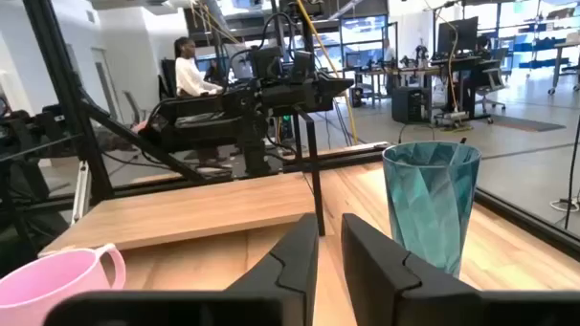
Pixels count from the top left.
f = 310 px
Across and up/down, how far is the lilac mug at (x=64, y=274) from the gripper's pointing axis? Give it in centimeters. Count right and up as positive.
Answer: [-26.7, -16.3]
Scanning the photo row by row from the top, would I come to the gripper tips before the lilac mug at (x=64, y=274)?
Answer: yes
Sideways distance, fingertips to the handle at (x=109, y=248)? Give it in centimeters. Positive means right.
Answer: -23.4
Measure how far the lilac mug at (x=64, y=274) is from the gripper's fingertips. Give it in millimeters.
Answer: 358
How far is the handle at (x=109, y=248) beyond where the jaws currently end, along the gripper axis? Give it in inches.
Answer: 8.1
